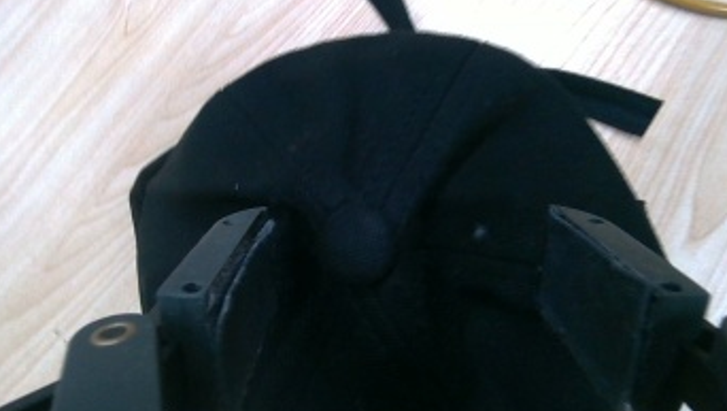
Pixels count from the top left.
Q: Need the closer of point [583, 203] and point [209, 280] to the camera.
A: Point [209, 280].
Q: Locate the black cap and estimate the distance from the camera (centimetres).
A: [385, 277], 10.0 centimetres
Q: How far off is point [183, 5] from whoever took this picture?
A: About 24.3 centimetres.
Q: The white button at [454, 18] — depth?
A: I don't see any white button in this image.
